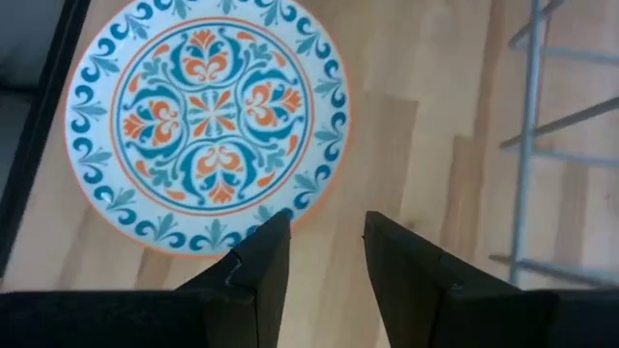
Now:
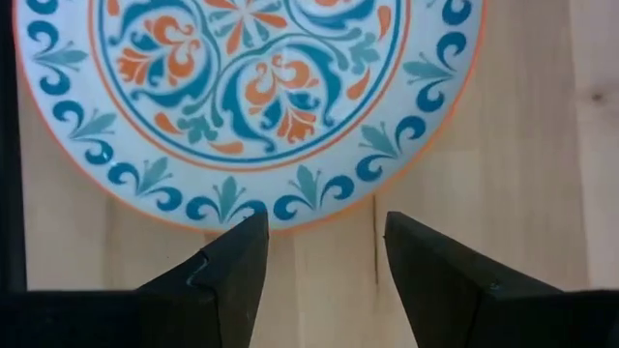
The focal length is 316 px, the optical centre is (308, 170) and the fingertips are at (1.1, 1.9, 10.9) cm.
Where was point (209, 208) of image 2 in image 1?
[150, 229]
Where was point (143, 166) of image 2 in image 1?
[118, 191]
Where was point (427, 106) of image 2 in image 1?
[298, 205]
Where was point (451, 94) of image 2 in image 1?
[312, 202]
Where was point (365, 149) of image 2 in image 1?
[256, 220]
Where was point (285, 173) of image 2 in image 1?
[205, 221]
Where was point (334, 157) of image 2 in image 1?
[237, 219]
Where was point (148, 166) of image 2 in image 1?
[121, 192]
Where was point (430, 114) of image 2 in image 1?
[298, 210]
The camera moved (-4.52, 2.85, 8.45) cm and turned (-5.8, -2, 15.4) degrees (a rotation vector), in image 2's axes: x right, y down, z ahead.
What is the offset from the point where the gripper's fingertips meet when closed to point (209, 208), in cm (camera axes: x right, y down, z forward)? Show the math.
Match in image 1: (150, 229)
Lens distortion: small
Corrected for the turn = (150, 229) rotated by (5.8, 2, -15.4) degrees = (183, 233)
Parallax in x = 183 − 209 = -26 px
Pixels from centre = 183 − 308 = -125 px
Depth = (focal length × move right − pixels from centre × move ahead) / parallax = (316 × (-4.52) − (-125) × 8.45) / (-26) = (-1428.32 − (-1056.25)) / (-26) = -372.07 / (-26) = 14.3 cm
Right of the camera = (x − centre x) × depth / focal length = (209 − 308) × 14.3 / 316 = -4.5 cm
Down from the camera = (y − centre y) × depth / focal length = (208 − 170) × 14.3 / 316 = 1.7 cm
Offset = (right, down, depth) − fingertips = (-4.5, 1.7, 14.3) − (1.1, 1.9, 10.9) = (-5.6, -0.2, 3.4) cm
Between the fingers? no
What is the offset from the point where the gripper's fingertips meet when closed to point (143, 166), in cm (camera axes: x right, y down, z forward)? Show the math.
Match in image 1: (118, 191)
Lens distortion: small
Corrected for the turn = (118, 191) rotated by (5.8, 2, -15.4) degrees = (142, 206)
Parallax in y = 206 − 166 = 40 px
Pixels from centre = 206 − 170 = 36 px
Depth = (focal length × move down − pixels from centre × move ahead) / parallax = (316 × 2.85 − 36 × 8.45) / 40 = (900.6 − 304.2) / 40 = 596.4 / 40 = 14.9 cm
Right of the camera = (x − centre x) × depth / focal length = (143 − 308) × 14.9 / 316 = -7.8 cm
Down from the camera = (y − centre y) × depth / focal length = (166 − 170) × 14.9 / 316 = -0.2 cm
Offset = (right, down, depth) − fingertips = (-7.8, -0.2, 14.9) − (1.1, 1.9, 10.9) = (-8.9, -2.1, 4.0) cm
Between the fingers? no
